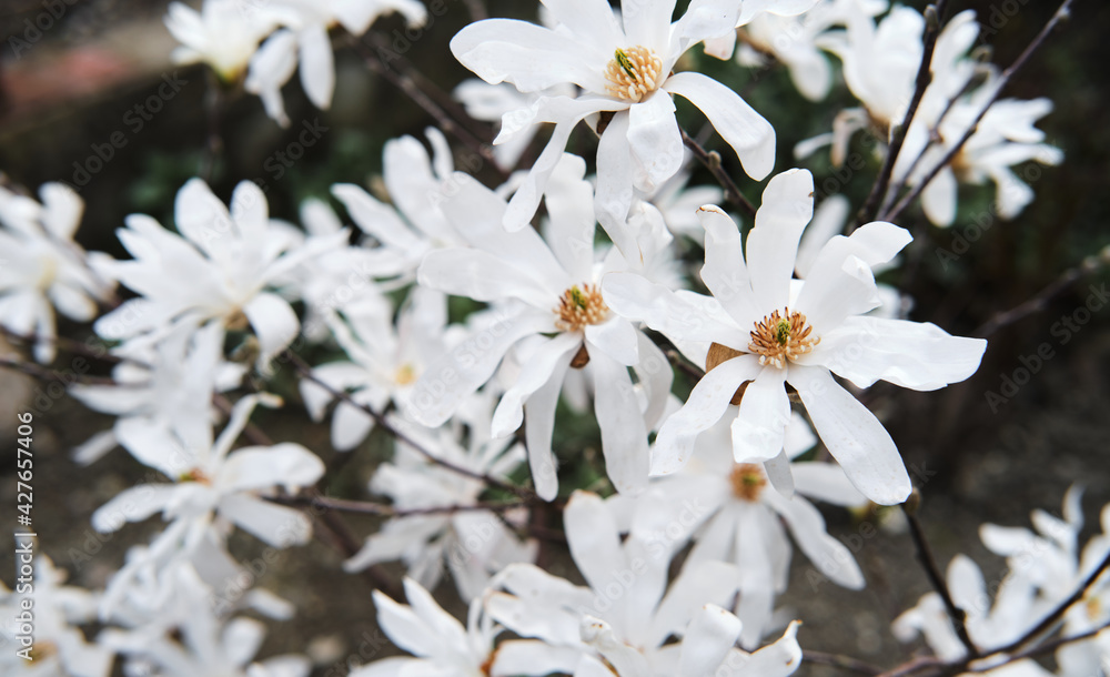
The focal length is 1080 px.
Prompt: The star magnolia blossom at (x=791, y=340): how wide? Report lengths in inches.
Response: 3.4 inches

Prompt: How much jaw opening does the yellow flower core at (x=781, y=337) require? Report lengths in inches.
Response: 0.6 inches

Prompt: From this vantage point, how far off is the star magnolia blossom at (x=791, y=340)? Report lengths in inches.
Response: 10.4 inches

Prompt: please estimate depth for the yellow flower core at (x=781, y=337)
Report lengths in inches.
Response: 10.2 inches

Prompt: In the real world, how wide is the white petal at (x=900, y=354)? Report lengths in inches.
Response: 0.6 inches

